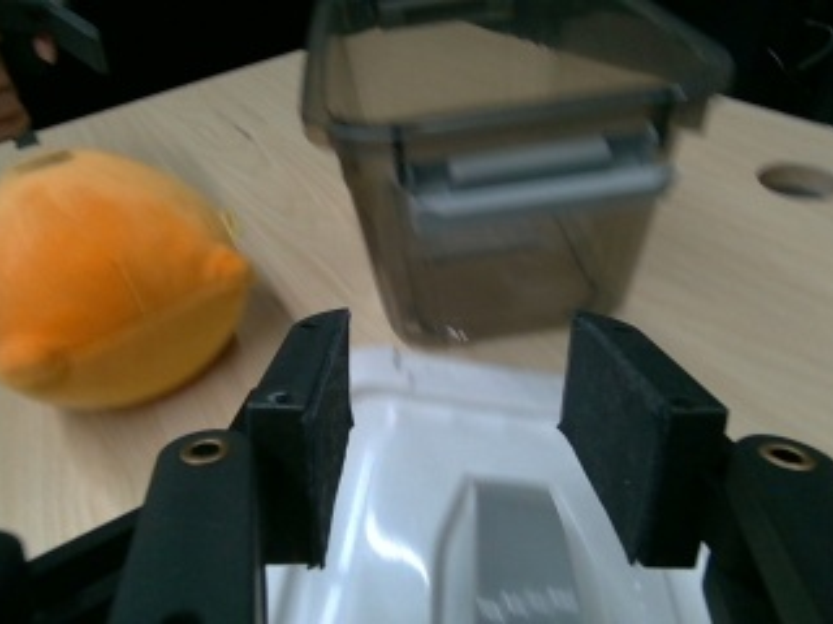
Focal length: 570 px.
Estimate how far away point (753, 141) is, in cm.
41.5
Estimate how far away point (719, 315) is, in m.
0.287
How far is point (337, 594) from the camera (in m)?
0.180
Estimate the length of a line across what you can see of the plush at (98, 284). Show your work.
Physical size ≈ 12.1 cm
Edges: (59, 403), (140, 161)
Size in pixels = √((140 − 59)² + (403 − 161)²) = 255 px
